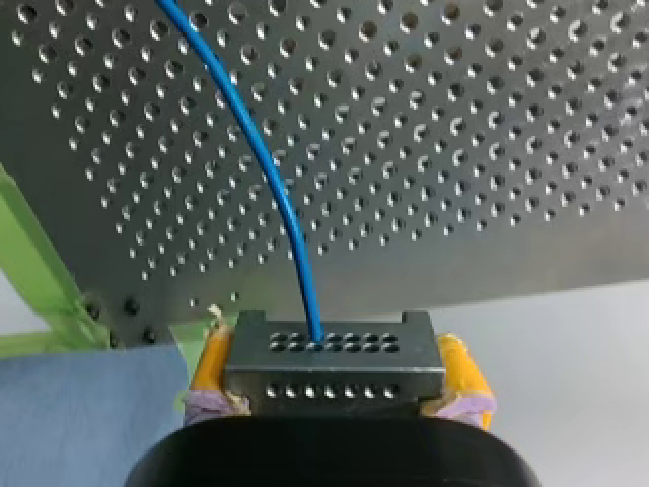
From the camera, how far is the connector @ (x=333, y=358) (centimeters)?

12.6 cm, roughly.

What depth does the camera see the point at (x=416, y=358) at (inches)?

Estimated at 5.0 in.

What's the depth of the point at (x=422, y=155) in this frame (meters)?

Close to 0.346 m.

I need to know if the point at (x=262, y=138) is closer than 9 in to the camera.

No

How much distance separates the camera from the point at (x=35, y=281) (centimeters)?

It's 41.3 cm away.

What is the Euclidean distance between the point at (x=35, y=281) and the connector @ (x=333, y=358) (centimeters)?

Approximately 34.8 cm.

